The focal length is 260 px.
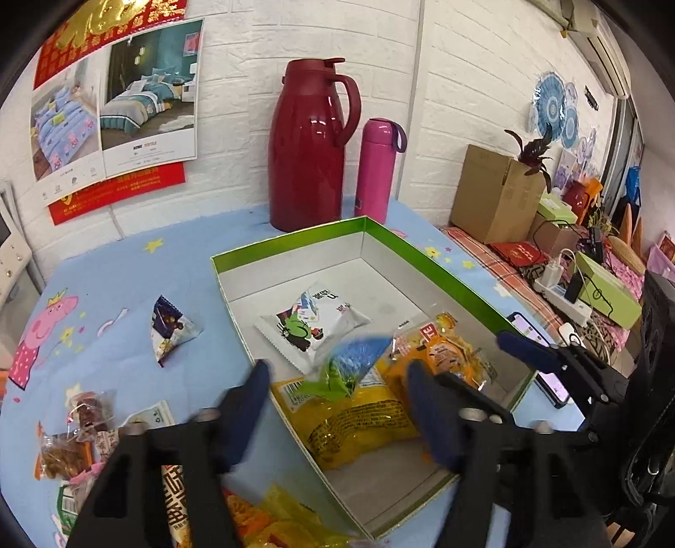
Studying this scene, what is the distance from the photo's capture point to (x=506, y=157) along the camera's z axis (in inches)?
18.52

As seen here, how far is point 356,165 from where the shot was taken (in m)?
0.517

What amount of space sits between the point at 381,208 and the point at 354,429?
391 millimetres

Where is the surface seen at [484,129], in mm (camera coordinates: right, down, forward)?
(416, -477, 541)

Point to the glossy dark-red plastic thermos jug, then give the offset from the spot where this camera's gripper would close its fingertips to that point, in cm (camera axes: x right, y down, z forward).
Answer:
(310,143), offset (-4.4, -27.0, 21.6)

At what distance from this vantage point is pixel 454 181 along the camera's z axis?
2.090 ft

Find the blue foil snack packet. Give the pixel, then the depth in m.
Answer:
[359,352], 0.194 m

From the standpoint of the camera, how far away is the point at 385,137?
0.360 meters

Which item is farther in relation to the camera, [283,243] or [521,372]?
[283,243]

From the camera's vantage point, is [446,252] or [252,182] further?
[252,182]

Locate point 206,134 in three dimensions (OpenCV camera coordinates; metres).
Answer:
(-0.243, -0.297, 0.361)

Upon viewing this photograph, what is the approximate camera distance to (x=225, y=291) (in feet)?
0.927

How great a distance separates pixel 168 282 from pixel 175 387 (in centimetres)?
17.9

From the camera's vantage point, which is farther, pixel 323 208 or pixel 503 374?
pixel 323 208

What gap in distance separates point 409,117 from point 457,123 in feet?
0.514

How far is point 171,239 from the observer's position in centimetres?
40.6

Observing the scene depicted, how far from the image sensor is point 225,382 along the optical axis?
221 millimetres

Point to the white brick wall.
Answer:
(464, 84)

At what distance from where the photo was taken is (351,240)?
0.350 meters

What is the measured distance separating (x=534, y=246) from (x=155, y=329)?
3.160 feet
